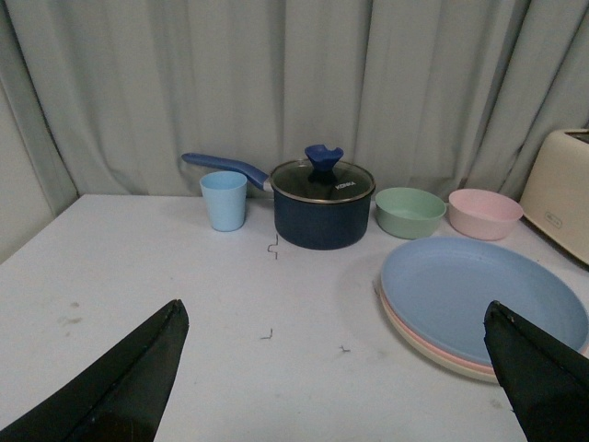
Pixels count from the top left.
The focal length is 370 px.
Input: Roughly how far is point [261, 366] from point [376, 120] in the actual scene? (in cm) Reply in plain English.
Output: The direct distance between point [261, 366] and point [376, 120] works out to 43.4 cm.
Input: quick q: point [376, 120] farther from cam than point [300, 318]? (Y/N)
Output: Y
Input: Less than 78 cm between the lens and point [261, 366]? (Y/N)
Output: Y
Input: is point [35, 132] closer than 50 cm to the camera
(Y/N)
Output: N
